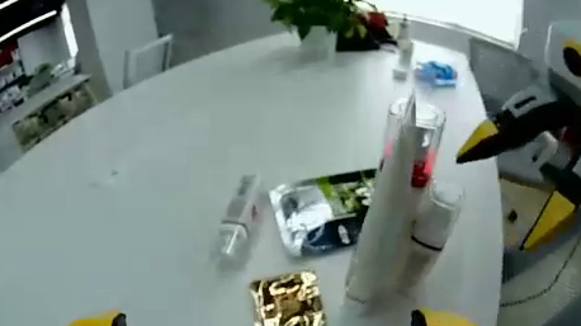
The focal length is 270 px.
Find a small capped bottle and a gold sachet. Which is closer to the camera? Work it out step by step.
Small capped bottle: pixel (431, 228), depth ≈ 15.7 cm
Gold sachet: pixel (287, 303), depth ≈ 23.3 cm
Comparison: 15.7 < 23.3
Closer to the camera: small capped bottle
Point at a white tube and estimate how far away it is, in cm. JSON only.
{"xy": [382, 221], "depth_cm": 12.6}
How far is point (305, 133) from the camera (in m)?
0.454
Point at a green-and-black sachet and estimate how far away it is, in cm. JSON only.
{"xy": [327, 208], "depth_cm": 31.1}
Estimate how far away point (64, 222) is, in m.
0.355
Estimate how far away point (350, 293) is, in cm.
19.4
